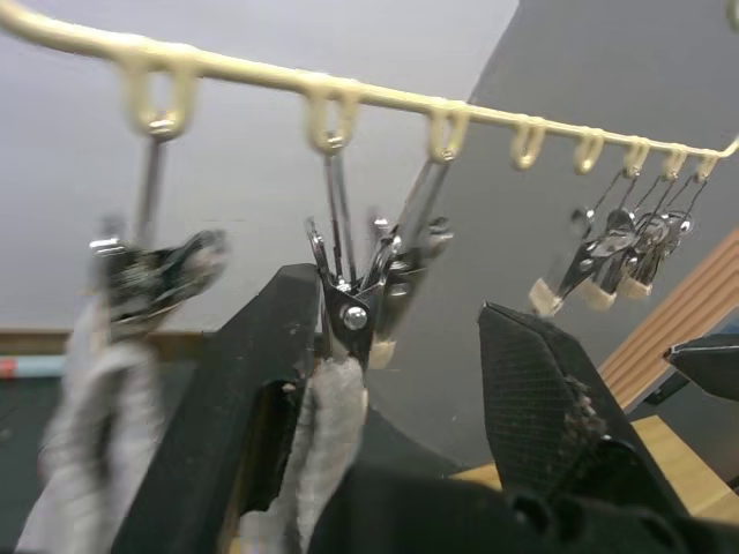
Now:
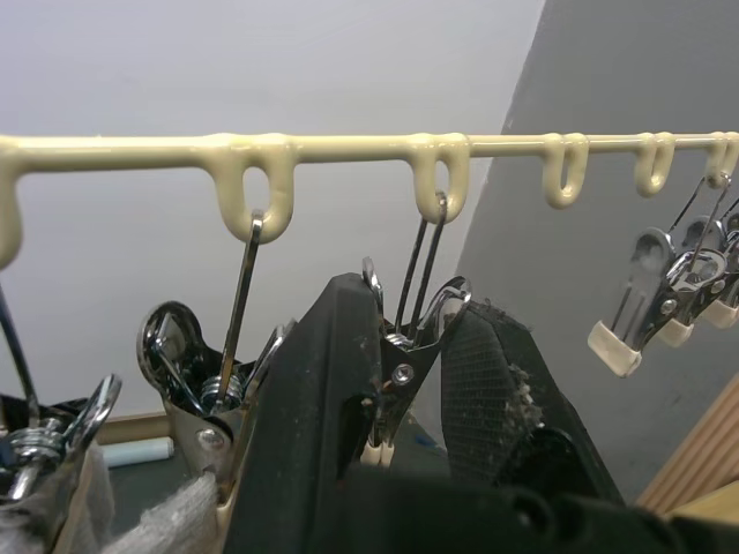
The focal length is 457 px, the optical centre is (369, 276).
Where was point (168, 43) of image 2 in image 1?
out of view
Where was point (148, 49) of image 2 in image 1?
out of view
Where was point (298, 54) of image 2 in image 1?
out of view
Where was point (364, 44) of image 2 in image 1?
out of view
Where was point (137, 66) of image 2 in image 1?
out of view
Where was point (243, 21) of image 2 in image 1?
out of view
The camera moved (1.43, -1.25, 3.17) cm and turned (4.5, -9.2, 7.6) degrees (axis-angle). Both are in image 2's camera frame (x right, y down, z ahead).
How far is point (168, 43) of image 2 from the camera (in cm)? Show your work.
Match in image 1: out of view, so can't triangulate
Depth by eye ~ 64.4 cm
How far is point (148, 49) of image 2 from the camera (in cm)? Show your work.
Match in image 1: out of view, so can't triangulate
Depth by eye ~ 63.9 cm
